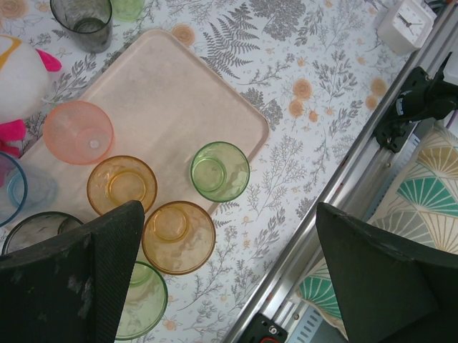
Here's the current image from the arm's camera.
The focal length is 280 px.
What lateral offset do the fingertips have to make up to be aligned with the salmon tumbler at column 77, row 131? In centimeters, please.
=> left by 22.1 cm
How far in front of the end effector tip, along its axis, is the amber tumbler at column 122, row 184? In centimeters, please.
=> 17.8 cm
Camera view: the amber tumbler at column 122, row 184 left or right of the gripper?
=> left
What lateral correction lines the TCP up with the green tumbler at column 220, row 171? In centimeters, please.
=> left by 1.4 cm
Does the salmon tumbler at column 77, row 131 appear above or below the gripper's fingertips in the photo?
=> above
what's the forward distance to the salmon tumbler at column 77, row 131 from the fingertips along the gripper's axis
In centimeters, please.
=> 22.3 cm
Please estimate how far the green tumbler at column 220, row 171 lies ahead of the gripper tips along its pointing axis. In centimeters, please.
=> 21.1 cm
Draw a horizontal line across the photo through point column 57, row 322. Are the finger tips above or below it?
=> above
